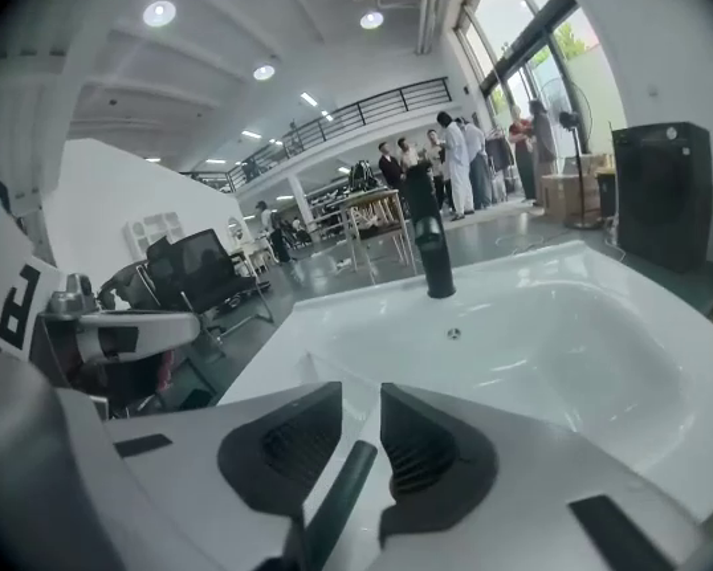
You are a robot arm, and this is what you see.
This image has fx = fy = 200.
- pixel of the black faucet: (430, 252)
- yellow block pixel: Not in view
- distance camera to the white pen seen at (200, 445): Not in frame
